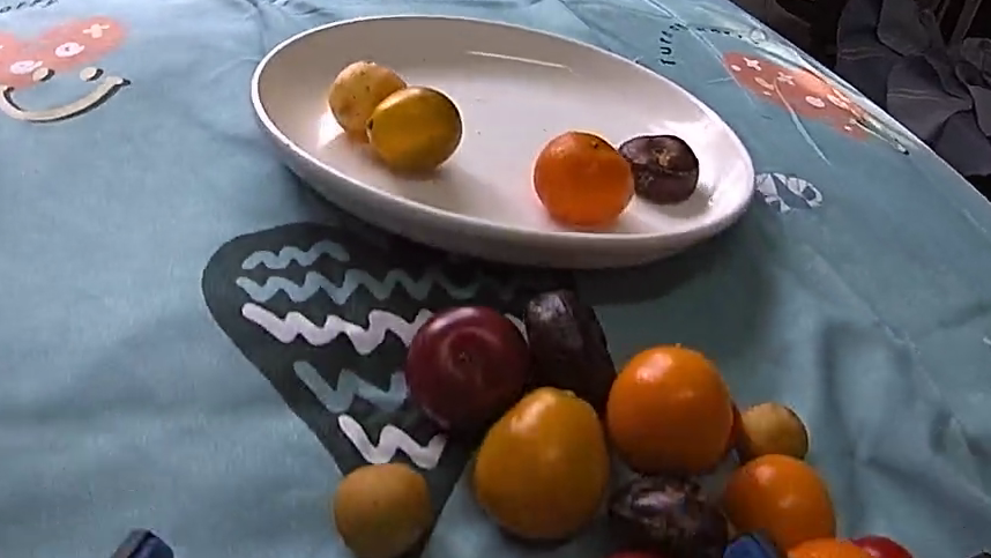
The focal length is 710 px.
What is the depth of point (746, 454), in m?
0.22
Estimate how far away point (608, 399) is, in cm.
21.1
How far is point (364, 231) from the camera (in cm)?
28.6
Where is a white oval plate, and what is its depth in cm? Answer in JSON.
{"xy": [519, 86], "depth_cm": 41.1}
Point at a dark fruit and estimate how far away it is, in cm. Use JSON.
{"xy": [667, 169], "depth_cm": 32.6}
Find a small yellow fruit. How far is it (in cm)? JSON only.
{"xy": [385, 508], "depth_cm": 18.0}
